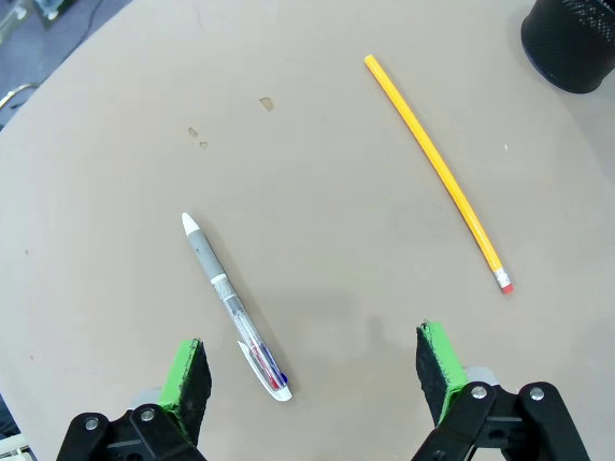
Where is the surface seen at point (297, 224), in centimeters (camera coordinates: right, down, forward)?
(-0.7, -0.4, 25.6)

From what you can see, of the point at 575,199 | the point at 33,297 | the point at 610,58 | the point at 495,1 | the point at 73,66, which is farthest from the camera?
the point at 73,66

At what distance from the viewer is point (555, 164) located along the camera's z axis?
0.775 ft

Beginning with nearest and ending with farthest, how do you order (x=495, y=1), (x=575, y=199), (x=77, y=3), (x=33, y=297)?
(x=575, y=199)
(x=495, y=1)
(x=33, y=297)
(x=77, y=3)

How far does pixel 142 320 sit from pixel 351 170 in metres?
0.184

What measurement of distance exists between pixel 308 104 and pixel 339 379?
0.619 feet

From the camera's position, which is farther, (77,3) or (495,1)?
(77,3)

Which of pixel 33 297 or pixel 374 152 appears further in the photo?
pixel 33 297

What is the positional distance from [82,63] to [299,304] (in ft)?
0.974

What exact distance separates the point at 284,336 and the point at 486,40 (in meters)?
0.265

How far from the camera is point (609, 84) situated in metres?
0.235

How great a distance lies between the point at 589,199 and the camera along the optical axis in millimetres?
230

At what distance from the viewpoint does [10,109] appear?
4.531 feet

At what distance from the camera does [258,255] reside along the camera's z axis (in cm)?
25.7

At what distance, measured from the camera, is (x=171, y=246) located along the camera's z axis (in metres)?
0.267

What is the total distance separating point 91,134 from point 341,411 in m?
0.292

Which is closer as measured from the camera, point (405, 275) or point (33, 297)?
point (405, 275)

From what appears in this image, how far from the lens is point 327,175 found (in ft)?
0.844

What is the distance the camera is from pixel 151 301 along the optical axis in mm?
264

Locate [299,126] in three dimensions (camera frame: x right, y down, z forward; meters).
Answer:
(-0.005, -0.072, 0.264)

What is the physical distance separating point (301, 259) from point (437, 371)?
0.480 feet

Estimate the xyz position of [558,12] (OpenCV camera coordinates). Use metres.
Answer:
(0.161, -0.139, 0.183)

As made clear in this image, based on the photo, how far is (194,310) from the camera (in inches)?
10.18
